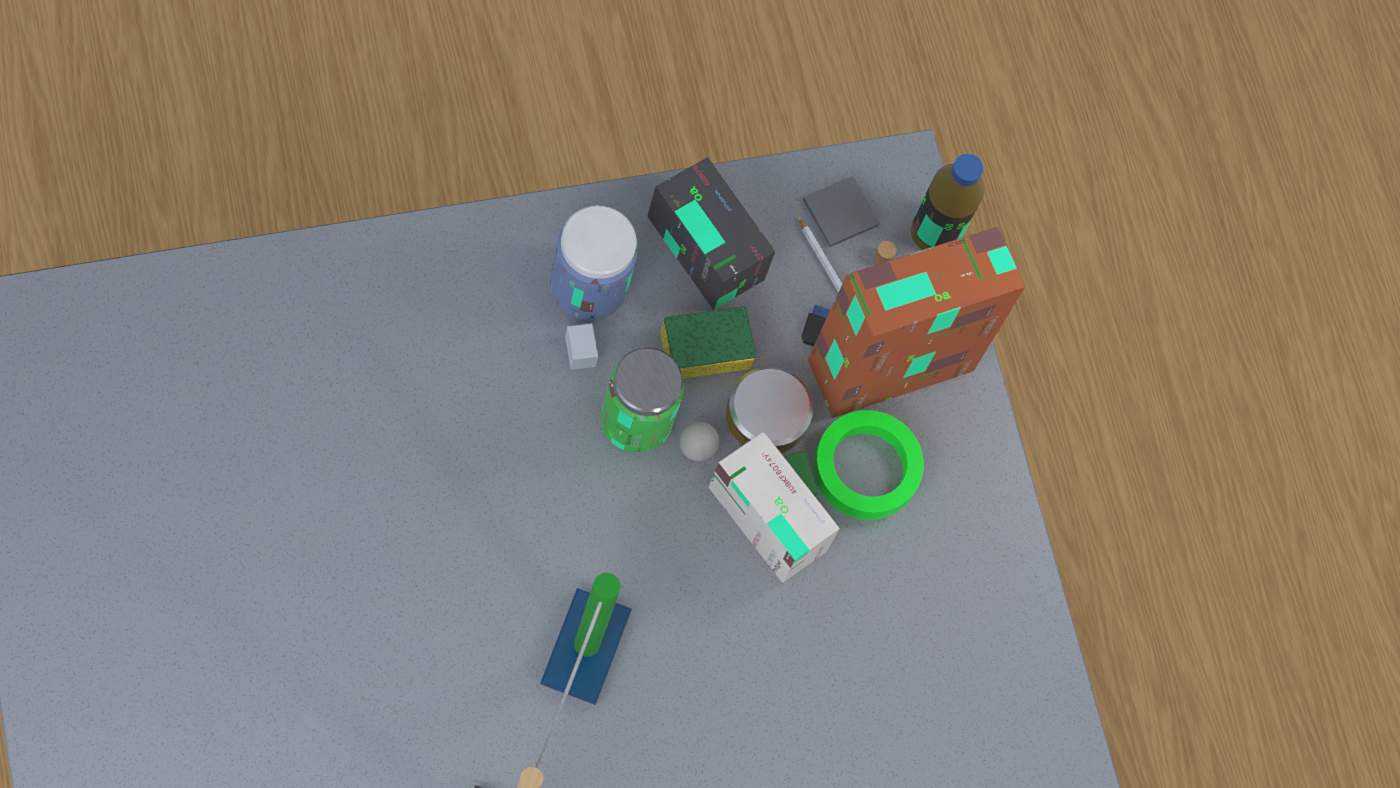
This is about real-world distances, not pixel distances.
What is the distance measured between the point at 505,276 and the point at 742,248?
0.25m

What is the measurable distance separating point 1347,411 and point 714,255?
4.095 ft

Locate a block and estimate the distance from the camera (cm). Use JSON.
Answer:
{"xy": [581, 346], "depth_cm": 280.5}

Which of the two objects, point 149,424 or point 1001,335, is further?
point 1001,335

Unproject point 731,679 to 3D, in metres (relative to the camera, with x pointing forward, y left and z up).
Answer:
(2.734, -0.031, -0.279)

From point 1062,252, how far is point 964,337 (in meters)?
1.02

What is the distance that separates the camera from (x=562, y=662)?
2.70 m

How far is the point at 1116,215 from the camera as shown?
3.77 metres

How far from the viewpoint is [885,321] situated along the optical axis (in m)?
2.64

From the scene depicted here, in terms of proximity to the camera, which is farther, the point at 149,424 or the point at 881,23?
the point at 881,23

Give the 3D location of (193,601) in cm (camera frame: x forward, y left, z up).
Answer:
(269.2, 48.8, -20.0)

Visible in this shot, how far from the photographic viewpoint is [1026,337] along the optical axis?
3690mm

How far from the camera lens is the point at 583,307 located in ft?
9.23

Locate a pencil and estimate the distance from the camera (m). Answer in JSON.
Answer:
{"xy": [820, 255], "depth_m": 2.900}

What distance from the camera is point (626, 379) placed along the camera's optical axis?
8.877 ft

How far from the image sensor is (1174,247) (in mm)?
3766

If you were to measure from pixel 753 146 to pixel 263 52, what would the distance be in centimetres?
66.1

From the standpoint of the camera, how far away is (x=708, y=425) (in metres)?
2.79

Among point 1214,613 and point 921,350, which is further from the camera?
point 1214,613
